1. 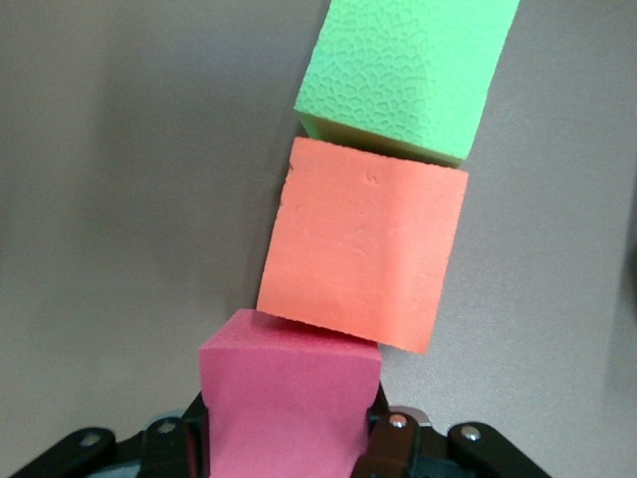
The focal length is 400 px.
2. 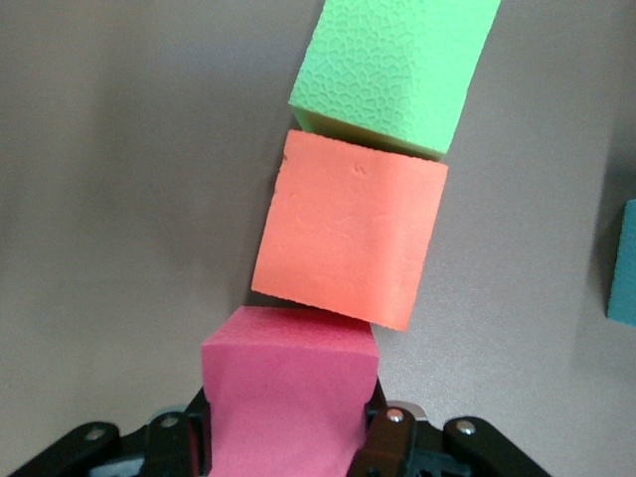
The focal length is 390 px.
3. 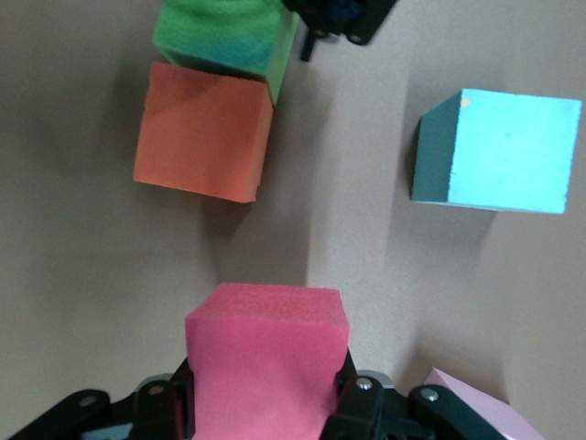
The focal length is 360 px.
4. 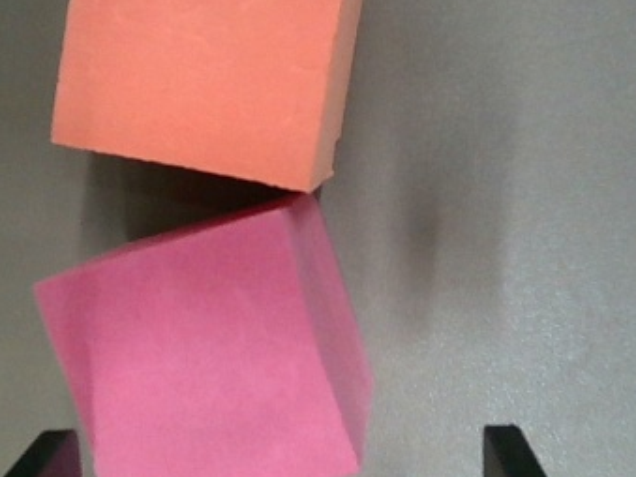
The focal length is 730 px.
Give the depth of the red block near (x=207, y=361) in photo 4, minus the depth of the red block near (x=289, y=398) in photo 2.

4 centimetres

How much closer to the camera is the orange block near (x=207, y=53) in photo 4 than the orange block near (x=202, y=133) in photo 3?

3 centimetres

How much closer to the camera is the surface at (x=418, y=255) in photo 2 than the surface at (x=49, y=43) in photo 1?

7 centimetres

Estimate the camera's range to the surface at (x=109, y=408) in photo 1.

approx. 20 centimetres

